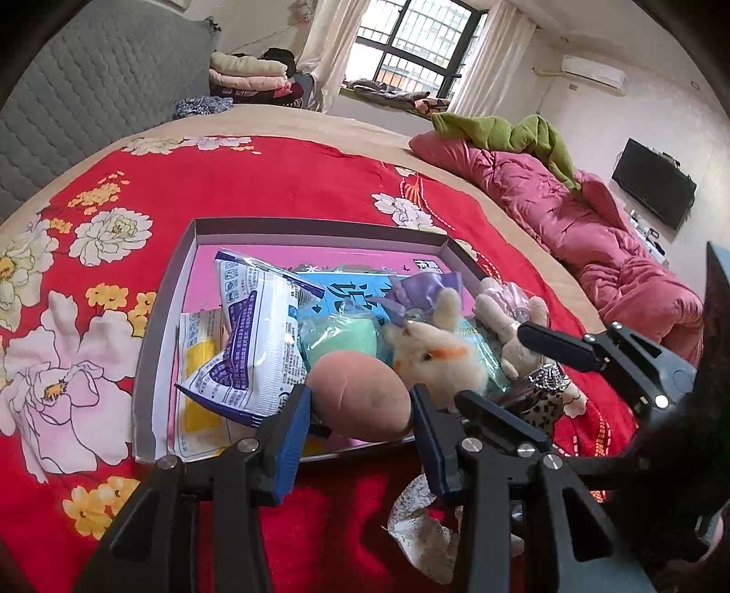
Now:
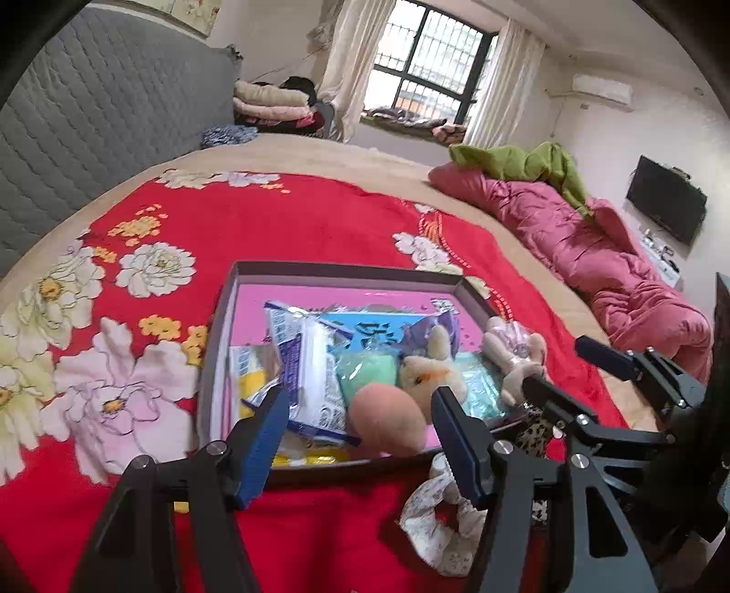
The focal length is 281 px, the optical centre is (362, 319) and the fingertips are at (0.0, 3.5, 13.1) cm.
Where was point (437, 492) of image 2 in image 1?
[429, 491]
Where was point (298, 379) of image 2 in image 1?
[248, 351]
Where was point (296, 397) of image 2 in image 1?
[246, 378]
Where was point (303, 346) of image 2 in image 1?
[257, 309]
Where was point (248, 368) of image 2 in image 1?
[197, 338]
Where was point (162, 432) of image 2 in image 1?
[100, 418]
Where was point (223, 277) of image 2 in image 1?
[179, 238]
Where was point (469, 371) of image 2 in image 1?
[463, 339]
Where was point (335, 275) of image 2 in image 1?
[306, 232]
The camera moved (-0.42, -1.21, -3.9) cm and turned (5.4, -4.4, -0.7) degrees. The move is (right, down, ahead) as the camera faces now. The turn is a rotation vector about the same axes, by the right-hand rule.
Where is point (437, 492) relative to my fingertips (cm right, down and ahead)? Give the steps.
Match in image 1: (429, 491)
Lens distortion: too large to triangulate
Estimated depth ≈ 14.0 cm
Right of the camera ≈ 4.5 cm
Down from the camera ≈ 10.4 cm
Offset = (right, down, depth) − fingertips = (4.5, 10.4, 14.0) − (0.0, 3.5, 13.1) = (4.5, 6.9, 0.9) cm
Between the fingers? no
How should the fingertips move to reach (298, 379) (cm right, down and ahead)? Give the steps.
Match in image 1: (248, 351)
Lens distortion: too large to triangulate
Estimated depth ≈ 15.7 cm
Right of the camera ≈ -3.7 cm
Down from the camera ≈ 3.5 cm
Offset = (right, down, depth) − fingertips = (-3.7, 3.5, 15.7) − (0.0, 3.5, 13.1) = (-3.7, 0.0, 2.6) cm
Between the fingers? no
